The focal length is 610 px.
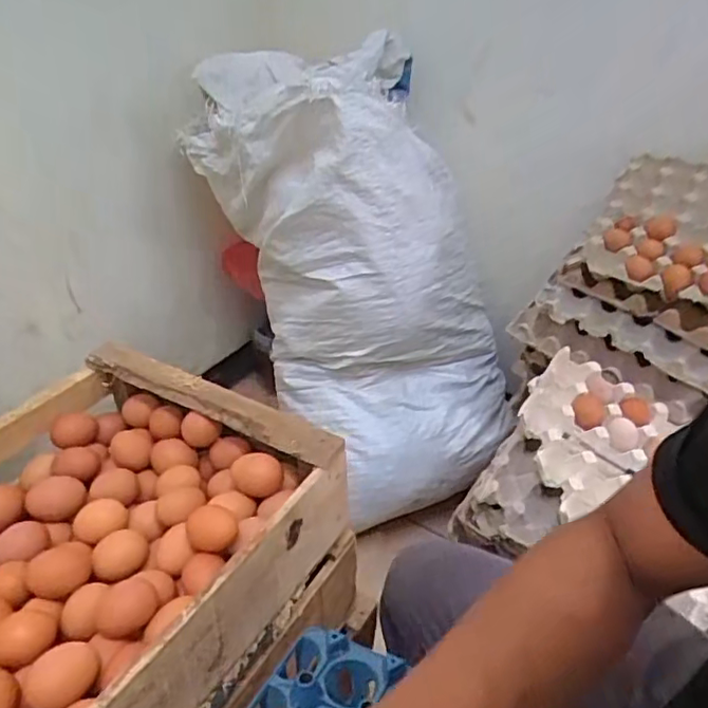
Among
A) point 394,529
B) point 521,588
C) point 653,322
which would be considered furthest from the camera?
point 394,529

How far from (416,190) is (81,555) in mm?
734

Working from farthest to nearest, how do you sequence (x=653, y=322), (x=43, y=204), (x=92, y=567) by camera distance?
(x=43, y=204) > (x=653, y=322) > (x=92, y=567)

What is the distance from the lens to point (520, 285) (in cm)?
137.9

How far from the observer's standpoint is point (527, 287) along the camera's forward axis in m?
1.414

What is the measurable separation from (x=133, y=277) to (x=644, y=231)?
97.8cm

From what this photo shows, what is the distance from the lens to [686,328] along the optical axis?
2.802 feet

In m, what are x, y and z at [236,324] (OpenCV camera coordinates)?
(-0.295, -0.073, 1.534)

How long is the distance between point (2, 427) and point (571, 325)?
0.763m

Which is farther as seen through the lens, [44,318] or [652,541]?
[44,318]

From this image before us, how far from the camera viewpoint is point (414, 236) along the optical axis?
1.025 metres

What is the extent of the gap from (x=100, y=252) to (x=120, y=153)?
24.3cm

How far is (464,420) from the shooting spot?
1181 millimetres

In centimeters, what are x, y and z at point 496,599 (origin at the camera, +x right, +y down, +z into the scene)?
(7.8, 13.6, 33.8)

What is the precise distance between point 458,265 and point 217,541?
2.458ft

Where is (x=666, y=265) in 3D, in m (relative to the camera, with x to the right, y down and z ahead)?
(0.436, -0.123, 0.857)

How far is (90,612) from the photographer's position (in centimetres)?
50.8

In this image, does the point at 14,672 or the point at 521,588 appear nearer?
the point at 521,588

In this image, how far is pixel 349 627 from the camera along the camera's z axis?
775mm

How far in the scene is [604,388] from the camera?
0.823 metres

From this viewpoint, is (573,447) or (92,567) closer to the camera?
(92,567)

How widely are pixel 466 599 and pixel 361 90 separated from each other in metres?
0.718

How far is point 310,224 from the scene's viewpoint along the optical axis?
39.63 inches
